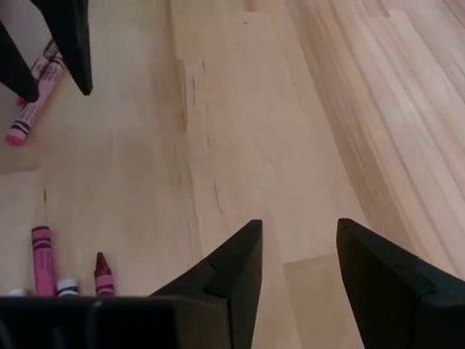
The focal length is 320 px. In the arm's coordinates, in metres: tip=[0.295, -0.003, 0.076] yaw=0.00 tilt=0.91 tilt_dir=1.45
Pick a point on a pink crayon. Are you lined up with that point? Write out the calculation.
Pink crayon: pixel (40, 233)
Spot straight below the gripper: (267, 284)
Gap right in the picture ~ -0.127 m
Gap up in the picture ~ 0.020 m
Picture right, in the arm's axes = (cos(yaw), sin(yaw)) = (cos(0.00), sin(0.00)) = (1.000, 0.000)
Picture up, in the arm's axes = (-sin(yaw), cos(yaw)) = (0.000, 1.000)
Move = gap right * picture right + gap up * picture up = -0.127 * (1.000, 0.000) + 0.020 * (0.000, 1.000) = (-0.127, 0.020) m
Goal = tip + move = (0.295, -0.003) + (-0.127, 0.020) = (0.168, 0.017) m
Distance to move = sqrt((-0.127)**2 + 0.020**2) = 0.129 m
Lined up (within 0.02 m)? 0.129 >= 0.02, so no
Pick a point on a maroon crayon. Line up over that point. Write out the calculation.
Maroon crayon: pixel (105, 281)
Spot straight below the gripper: (267, 284)
Gap right in the picture ~ -0.087 m
Gap up in the picture ~ -0.004 m
Picture right, in the arm's axes = (cos(yaw), sin(yaw)) = (cos(0.00), sin(0.00)) = (1.000, 0.000)
Picture up, in the arm's axes = (-sin(yaw), cos(yaw)) = (0.000, 1.000)
Move = gap right * picture right + gap up * picture up = -0.087 * (1.000, 0.000) + (-0.004) * (0.000, 1.000) = (-0.087, -0.004) m
Goal = tip + move = (0.295, -0.003) + (-0.087, -0.004) = (0.208, -0.007) m
Distance to move = sqrt((-0.087)**2 + (-0.004)**2) = 0.087 m
Lined up before the move (within 0.02 m)? 0.087 >= 0.02, so no
